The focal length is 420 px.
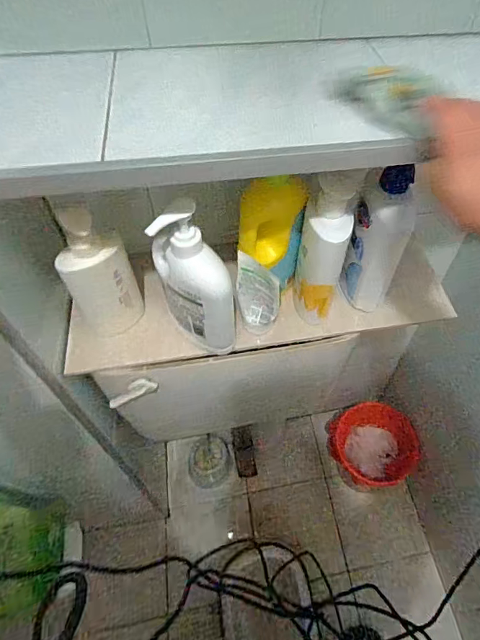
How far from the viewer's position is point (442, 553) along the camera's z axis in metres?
1.218

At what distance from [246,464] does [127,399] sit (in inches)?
34.98

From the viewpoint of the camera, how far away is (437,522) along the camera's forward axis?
1.232 metres

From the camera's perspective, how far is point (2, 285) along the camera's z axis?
18.70 inches

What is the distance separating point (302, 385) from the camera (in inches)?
57.04

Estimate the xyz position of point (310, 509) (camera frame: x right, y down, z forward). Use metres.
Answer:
(0.237, 0.585, 1.411)

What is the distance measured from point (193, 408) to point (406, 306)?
93.0 centimetres

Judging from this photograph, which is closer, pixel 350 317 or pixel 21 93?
pixel 21 93

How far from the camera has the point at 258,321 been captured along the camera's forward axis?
627 millimetres

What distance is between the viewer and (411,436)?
1299 millimetres

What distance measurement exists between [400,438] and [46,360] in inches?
43.10

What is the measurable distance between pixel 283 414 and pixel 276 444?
3.83 inches

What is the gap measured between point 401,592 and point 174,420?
0.821m

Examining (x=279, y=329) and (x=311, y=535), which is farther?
(x=311, y=535)

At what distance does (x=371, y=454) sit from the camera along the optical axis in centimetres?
136.5

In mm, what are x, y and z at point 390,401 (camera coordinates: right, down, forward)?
(481, 247, 1332)

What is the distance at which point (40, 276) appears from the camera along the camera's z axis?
51.5 centimetres

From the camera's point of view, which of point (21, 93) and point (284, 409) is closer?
point (21, 93)

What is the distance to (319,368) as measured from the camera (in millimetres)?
1428

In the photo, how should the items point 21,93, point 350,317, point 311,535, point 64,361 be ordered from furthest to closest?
point 311,535
point 350,317
point 64,361
point 21,93

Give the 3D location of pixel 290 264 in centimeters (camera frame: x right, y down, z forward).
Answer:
(7.7, -8.5, 60.8)

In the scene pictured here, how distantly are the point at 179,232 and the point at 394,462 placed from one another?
1.149 metres

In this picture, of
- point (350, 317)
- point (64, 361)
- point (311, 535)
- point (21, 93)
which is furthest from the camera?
point (311, 535)
